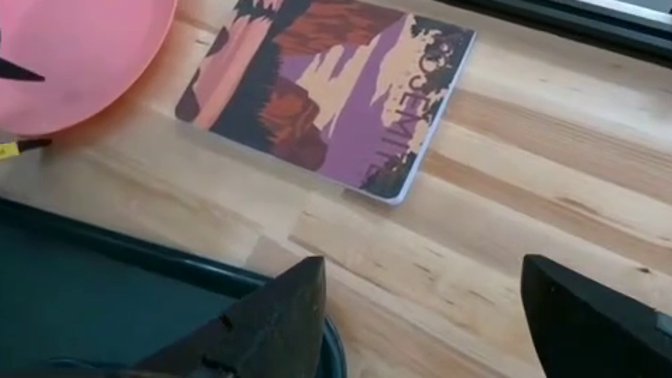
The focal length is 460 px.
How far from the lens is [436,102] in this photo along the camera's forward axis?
0.340 metres

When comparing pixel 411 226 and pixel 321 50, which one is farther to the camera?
pixel 321 50

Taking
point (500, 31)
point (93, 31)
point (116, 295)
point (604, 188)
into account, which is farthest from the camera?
point (93, 31)

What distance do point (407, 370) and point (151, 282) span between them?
8.36 inches

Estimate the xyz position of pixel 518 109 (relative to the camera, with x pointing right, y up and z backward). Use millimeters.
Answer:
(135, 59, -326)

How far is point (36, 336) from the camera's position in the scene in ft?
1.295

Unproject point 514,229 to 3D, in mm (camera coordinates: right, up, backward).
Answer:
(123, -28, -302)

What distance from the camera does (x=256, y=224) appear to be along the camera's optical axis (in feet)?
1.202

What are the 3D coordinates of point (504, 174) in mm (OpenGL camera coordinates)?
(121, 11, -316)

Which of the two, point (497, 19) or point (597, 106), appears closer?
point (597, 106)

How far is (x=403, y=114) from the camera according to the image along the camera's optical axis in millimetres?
346

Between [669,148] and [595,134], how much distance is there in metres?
0.048

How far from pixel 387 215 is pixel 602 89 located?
18.0 cm

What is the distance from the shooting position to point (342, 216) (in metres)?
0.345

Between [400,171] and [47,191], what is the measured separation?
0.328 metres

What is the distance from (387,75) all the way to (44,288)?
0.336 m

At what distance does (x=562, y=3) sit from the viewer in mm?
326

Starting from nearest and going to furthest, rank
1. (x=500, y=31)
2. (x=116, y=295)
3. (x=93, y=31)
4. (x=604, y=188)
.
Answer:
(x=604, y=188), (x=500, y=31), (x=116, y=295), (x=93, y=31)

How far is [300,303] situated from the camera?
0.081m

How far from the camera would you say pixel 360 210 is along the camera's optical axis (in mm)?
342

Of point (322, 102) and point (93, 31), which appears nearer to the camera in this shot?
point (322, 102)

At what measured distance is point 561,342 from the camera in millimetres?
81

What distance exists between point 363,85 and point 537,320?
0.973 ft
